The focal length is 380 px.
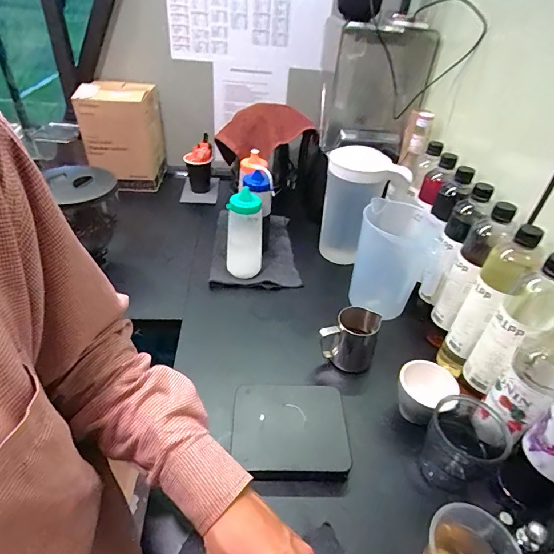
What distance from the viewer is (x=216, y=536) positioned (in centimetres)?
31.6

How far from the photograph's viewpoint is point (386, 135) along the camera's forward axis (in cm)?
91.7

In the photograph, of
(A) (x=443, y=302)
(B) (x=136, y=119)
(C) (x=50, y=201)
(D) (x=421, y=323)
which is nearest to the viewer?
(C) (x=50, y=201)

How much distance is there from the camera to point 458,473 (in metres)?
0.512

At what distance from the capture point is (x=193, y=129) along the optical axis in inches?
43.18

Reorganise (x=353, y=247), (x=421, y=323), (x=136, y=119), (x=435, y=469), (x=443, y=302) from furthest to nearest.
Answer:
(x=136, y=119) > (x=353, y=247) > (x=421, y=323) > (x=443, y=302) > (x=435, y=469)

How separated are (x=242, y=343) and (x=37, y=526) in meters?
0.475

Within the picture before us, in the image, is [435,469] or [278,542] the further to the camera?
[435,469]

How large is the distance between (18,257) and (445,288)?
0.628 metres

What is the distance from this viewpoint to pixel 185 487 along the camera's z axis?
33.6cm

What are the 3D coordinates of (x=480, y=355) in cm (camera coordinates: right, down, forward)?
(30.1, 11.6, 56.0)

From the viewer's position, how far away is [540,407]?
0.454 meters

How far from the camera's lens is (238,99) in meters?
1.135

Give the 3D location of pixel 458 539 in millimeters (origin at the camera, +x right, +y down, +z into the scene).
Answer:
(200, 289, 416)

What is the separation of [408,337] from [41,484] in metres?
0.642

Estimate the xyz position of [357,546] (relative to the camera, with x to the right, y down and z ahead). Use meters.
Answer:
(0.095, 0.318, 0.445)

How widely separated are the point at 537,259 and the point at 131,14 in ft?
3.410

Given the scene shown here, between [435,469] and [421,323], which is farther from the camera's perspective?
[421,323]

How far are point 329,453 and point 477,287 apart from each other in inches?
12.73

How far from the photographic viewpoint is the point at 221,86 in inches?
41.32

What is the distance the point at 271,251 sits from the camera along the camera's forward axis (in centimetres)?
90.1

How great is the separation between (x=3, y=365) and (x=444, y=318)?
642 mm

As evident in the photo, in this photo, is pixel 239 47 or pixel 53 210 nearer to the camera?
pixel 53 210
